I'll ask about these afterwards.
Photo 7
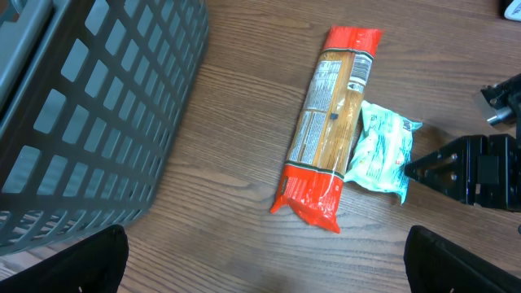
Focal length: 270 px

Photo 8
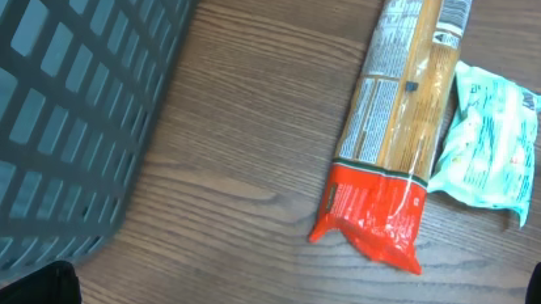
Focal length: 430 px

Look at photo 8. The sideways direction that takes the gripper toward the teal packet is right.
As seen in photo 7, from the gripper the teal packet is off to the right.
